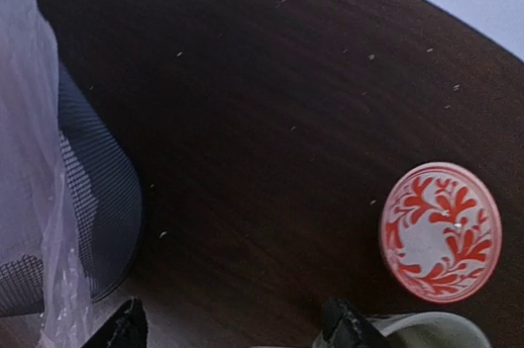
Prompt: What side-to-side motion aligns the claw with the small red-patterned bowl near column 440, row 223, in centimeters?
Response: 19 centimeters right

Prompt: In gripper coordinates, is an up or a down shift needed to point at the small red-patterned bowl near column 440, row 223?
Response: Down

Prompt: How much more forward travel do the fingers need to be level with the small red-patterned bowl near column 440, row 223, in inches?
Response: About 6 inches

